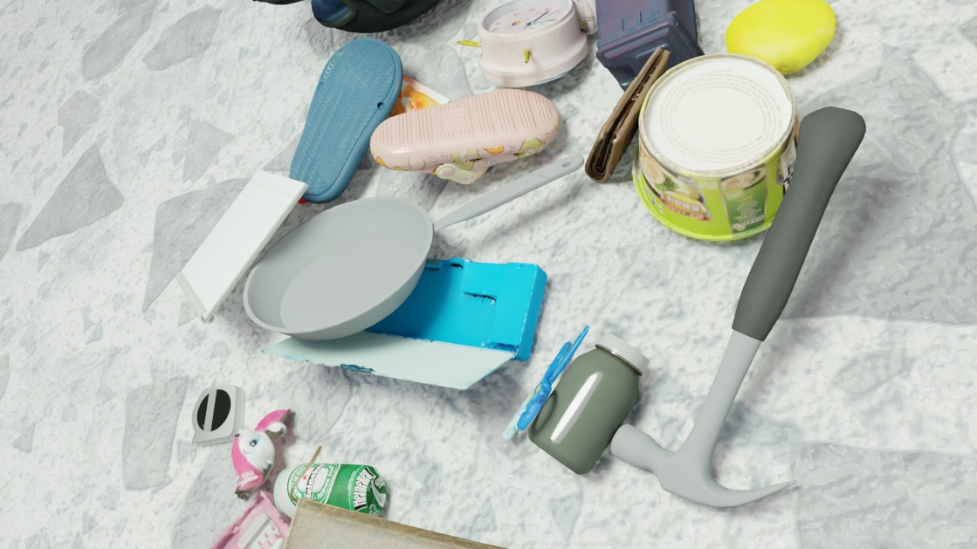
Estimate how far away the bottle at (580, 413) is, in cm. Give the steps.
Edges: (629, 344), (553, 457)
Physical size ≈ 11.1 cm
Apparent size = sqrt((629 - 553)^2 + (457 - 344)^2) = 136 px
Focal length ≈ 800 px
Distance from the camera = focal length * physical size / apparent size = 800 * 11.1 / 136 = 65.3 cm
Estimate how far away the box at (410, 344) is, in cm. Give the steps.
Edges: (272, 344), (528, 358)
Physical size ≈ 24.9 cm
Apparent size = sqrt((528 - 272)^2 + (358 - 344)^2) = 256 px
Distance from the camera = focal length * physical size / apparent size = 800 * 24.9 / 256 = 77.8 cm
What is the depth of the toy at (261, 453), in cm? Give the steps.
Edges: (273, 411), (241, 499)
Physical size ≈ 9.6 cm
Apparent size = sqrt((273 - 241)^2 + (499 - 411)^2) = 94 px
Distance from the camera = focal length * physical size / apparent size = 800 * 9.6 / 94 = 81.7 cm
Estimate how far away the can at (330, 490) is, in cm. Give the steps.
Edges: (273, 491), (387, 488)
Physical size ≈ 10.6 cm
Apparent size = sqrt((387 - 273)^2 + (491 - 488)^2) = 114 px
Distance from the camera = focal length * physical size / apparent size = 800 * 10.6 / 114 = 74.4 cm
